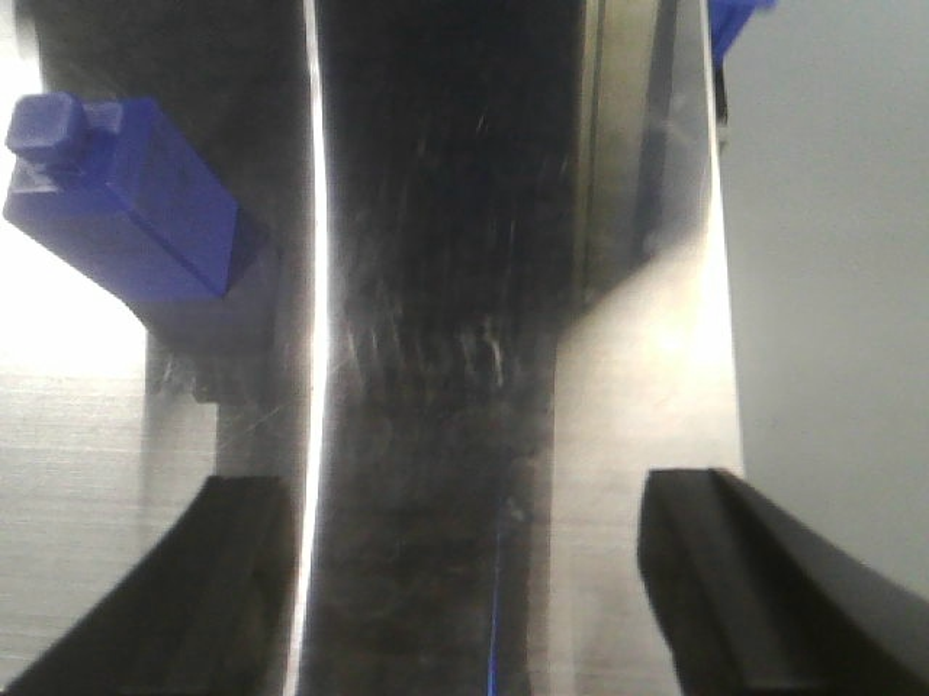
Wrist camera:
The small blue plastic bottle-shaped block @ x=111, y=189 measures 6.3 centimeters across.
